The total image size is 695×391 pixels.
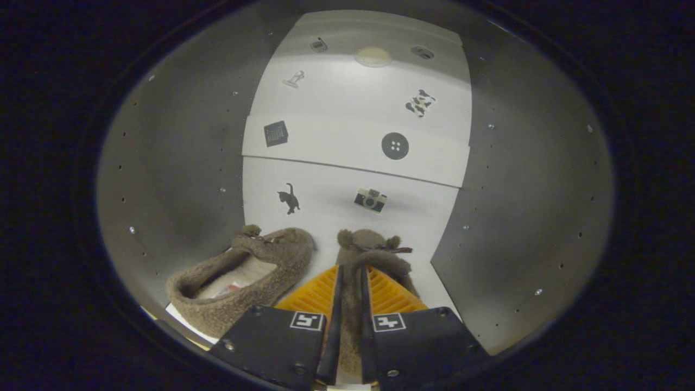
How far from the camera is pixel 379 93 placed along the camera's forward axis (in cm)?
20.3

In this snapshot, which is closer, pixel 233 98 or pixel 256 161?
pixel 233 98

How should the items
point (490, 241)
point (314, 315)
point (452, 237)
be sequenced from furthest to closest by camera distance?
point (452, 237) > point (490, 241) > point (314, 315)

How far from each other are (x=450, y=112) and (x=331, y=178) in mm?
214

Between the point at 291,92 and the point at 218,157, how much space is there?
15.3cm

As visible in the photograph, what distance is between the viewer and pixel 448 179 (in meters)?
0.237

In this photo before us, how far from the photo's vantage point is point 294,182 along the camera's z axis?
0.833 feet

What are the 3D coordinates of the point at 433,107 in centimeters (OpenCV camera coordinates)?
(11.6, -15.7, 20.4)

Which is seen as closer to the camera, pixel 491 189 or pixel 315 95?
pixel 491 189

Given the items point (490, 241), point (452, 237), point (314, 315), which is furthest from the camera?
point (452, 237)

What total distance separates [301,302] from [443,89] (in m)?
0.331

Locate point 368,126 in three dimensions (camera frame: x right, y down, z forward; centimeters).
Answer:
(2.0, -11.9, 22.1)

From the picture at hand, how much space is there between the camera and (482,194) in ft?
0.606

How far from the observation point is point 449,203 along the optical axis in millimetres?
250

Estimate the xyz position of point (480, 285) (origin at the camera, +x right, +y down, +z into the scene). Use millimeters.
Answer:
(148, 111, 145)

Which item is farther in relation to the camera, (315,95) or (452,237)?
(452,237)

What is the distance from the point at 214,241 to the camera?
0.198 m

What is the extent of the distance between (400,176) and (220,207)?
0.886ft

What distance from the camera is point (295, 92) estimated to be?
0.679 feet

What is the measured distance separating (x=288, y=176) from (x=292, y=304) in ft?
0.695

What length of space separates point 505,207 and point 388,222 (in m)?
0.170

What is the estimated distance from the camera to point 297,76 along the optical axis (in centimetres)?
19.7

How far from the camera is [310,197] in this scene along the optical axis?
261 mm
